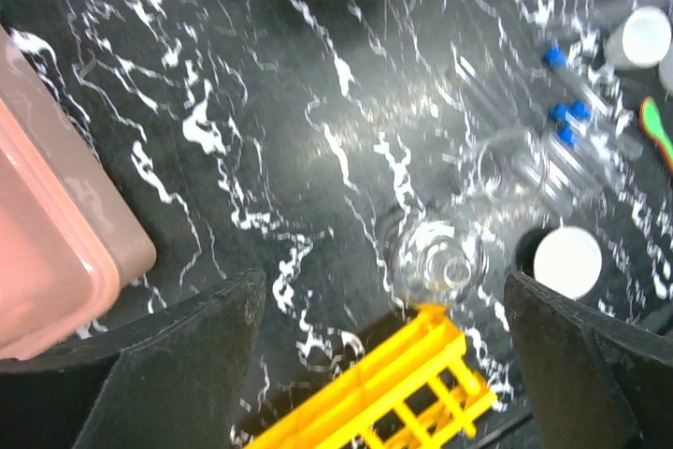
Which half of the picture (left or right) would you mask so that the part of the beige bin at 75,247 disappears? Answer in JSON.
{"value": "left"}
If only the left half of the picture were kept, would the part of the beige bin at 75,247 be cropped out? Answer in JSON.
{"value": "no"}
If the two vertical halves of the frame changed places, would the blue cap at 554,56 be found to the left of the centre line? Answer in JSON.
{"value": "yes"}
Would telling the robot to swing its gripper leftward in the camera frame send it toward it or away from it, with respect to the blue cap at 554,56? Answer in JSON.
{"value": "away from it"}
